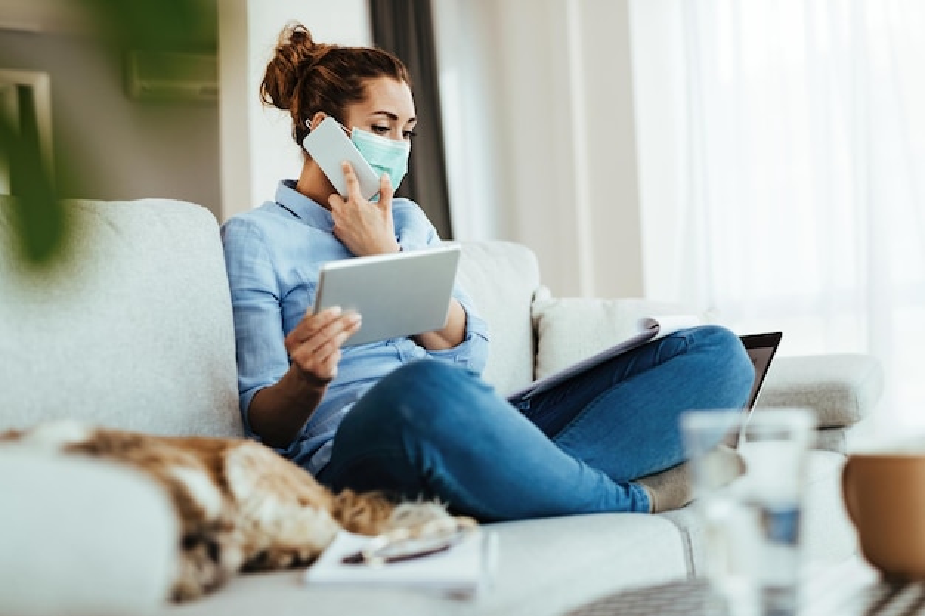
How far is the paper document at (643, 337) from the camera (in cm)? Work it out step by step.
Edges: (507, 398), (698, 317)
Actual size ≈ 32.2 cm
Apparent size = √((698 − 507)² + (398 − 317)²) = 207 px
Focal length ≈ 1070 px
Depth = focal length × actual size / apparent size = 1070 × 32.2 / 207 = 166.4 cm
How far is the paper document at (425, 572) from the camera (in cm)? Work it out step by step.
Edges: (306, 570), (495, 569)
Actual size ≈ 17.6 cm
Apparent size = √((495 − 306)² + (570 − 569)²) = 189 px
Depth = focal length × actual size / apparent size = 1070 × 17.6 / 189 = 99.6 cm
